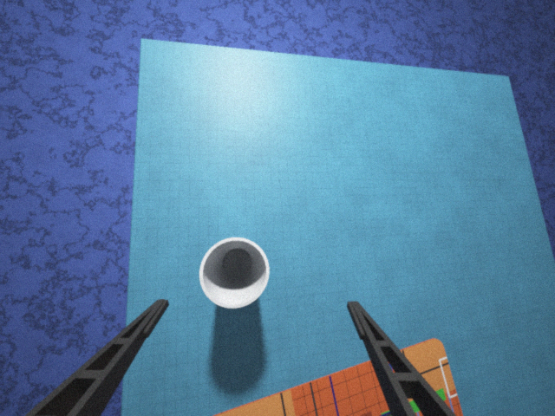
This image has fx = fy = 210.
For the cup at (234, 272) versus point (111, 274), the deeper object is point (111, 274).
The depth at point (549, 15) is 60.9 inches.
The estimated depth of point (15, 214) from the camera is 31.3 inches.
The distance between the lens and point (137, 258) is 10.9 inches.
Point (395, 29) has a depth from the camera of 50.0 inches.
The camera's distance to point (528, 219) comes out to 15.6 inches.
Relative to the camera, point (3, 289) sits at a depth of 29.7 inches.
The distance of the cup at (234, 272) from point (137, 258) is about 5.0 inches.
